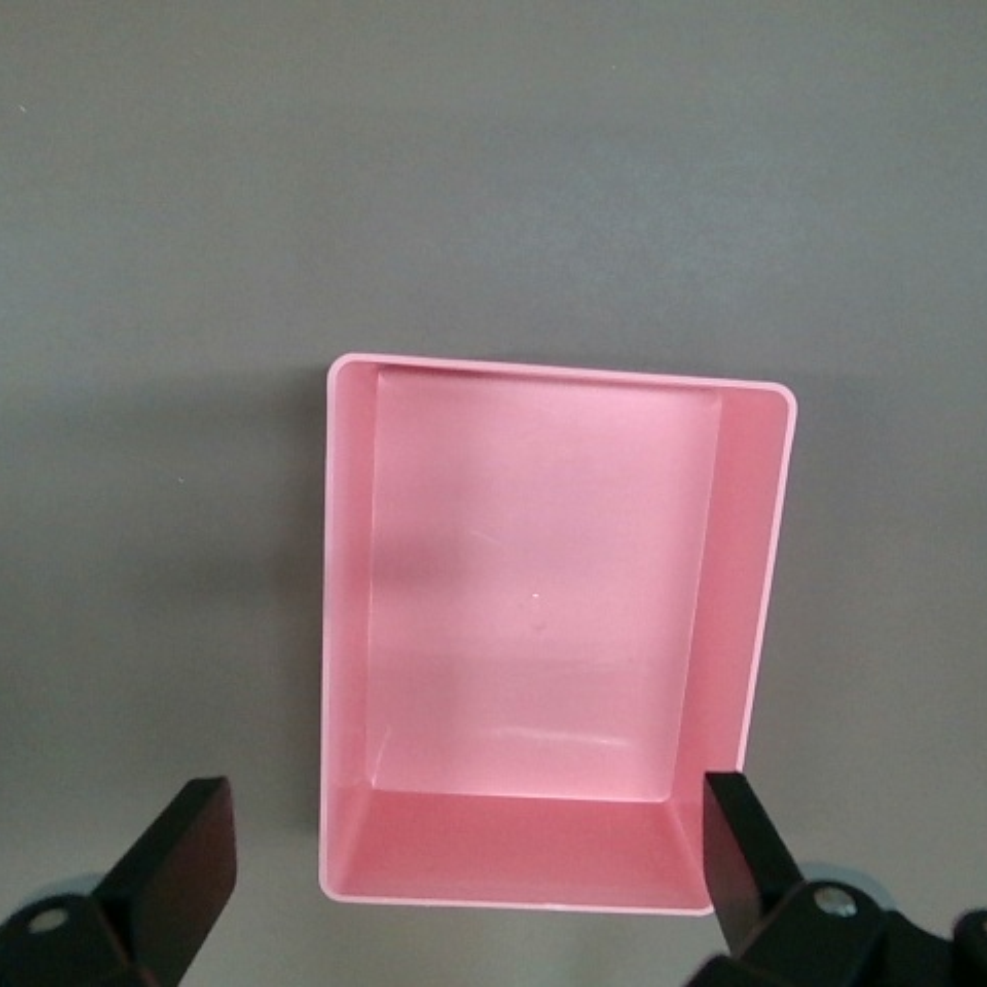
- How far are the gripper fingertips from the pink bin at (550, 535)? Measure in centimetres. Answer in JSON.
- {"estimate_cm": 36.3}
